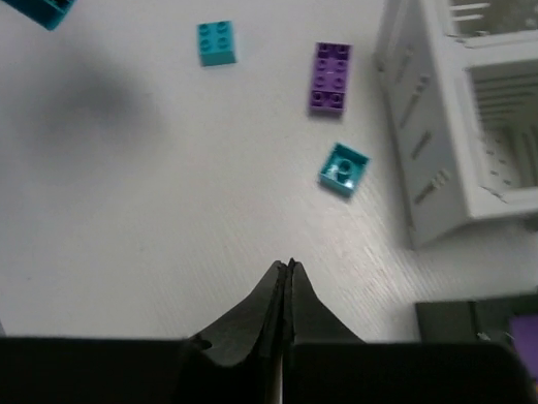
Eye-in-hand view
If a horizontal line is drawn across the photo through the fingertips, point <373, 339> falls below it.
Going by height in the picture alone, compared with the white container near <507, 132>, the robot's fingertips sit lower.
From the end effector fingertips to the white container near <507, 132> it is 26 cm.
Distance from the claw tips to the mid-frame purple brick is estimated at 27 cm.
